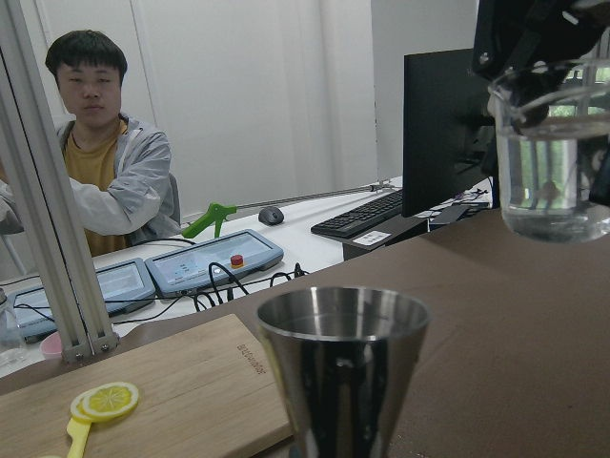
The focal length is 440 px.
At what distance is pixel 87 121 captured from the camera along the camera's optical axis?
131.0 centimetres

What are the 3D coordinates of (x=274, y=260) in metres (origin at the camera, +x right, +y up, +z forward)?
(-0.074, -0.069, 1.070)

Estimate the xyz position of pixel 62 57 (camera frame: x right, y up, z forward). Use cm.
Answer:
(-67.1, 47.9, 121.8)

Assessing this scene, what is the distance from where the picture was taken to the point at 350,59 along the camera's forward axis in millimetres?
2357

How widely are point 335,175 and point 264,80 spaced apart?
2.361ft

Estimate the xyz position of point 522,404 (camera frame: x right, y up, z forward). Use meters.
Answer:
(0.223, -0.177, 0.455)

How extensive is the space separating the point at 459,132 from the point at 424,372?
64.2cm

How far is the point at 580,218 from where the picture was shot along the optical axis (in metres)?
0.170

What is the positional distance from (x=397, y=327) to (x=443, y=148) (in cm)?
85.3

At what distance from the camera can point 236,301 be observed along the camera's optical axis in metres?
0.712

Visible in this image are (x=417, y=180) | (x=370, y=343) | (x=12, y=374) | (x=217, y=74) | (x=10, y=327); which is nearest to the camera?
(x=370, y=343)

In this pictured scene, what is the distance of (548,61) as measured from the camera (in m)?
0.210

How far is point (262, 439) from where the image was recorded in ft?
1.407

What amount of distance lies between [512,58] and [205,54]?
253.5 centimetres

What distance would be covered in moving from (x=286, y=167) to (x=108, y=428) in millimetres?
2564

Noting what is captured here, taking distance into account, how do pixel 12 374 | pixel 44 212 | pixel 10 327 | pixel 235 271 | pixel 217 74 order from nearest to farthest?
pixel 44 212 < pixel 12 374 < pixel 10 327 < pixel 235 271 < pixel 217 74

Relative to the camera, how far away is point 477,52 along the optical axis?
0.780 feet

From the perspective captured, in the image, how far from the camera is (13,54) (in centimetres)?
47.8

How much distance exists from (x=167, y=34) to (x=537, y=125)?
8.376 ft

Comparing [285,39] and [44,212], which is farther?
[285,39]

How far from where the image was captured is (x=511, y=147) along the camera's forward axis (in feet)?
0.588

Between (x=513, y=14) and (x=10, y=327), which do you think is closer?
(x=513, y=14)

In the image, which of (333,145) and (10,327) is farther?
(333,145)
